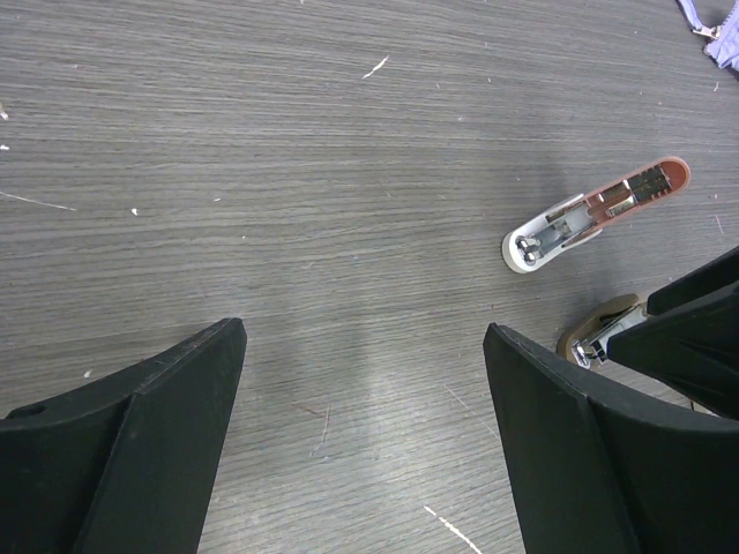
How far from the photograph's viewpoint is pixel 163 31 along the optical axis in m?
0.22

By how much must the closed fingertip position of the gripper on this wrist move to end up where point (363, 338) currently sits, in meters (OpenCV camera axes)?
(-0.001, 0.014, 0.084)

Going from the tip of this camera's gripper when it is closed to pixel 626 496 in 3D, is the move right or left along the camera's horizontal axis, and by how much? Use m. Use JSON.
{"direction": "right", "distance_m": 0.042}

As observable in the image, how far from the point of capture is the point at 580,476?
0.08m

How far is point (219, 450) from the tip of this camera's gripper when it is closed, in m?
0.06

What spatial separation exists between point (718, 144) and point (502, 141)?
23.9 cm

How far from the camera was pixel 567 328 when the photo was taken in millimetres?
286

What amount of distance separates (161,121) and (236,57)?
5.5cm

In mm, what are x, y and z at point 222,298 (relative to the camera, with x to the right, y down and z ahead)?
(-69, 9, 211)

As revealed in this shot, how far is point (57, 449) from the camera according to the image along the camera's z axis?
60mm

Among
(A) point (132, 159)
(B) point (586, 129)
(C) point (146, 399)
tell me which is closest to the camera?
(C) point (146, 399)

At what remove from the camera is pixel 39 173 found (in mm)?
192

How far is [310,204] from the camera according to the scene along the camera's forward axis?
0.24 meters

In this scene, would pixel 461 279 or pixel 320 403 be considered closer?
pixel 320 403

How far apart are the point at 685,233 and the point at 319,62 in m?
0.30

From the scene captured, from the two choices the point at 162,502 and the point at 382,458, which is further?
the point at 382,458

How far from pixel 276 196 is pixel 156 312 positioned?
8.0cm

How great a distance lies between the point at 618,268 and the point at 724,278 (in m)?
0.09

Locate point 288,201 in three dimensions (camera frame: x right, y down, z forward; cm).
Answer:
(-4.2, -4.0, 23.2)

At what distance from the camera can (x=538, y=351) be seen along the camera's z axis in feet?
0.37

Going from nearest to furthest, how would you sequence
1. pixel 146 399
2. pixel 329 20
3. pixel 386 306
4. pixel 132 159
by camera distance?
pixel 146 399 < pixel 132 159 < pixel 386 306 < pixel 329 20

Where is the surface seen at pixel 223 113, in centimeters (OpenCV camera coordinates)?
(-7.4, -8.4, 22.8)

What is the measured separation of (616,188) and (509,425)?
20.5 cm

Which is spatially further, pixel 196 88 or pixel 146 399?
pixel 196 88

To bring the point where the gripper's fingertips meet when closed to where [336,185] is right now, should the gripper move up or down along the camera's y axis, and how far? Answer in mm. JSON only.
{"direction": "up", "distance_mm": 67}

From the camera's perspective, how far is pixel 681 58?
0.39 metres

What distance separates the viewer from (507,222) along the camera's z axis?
0.28 meters
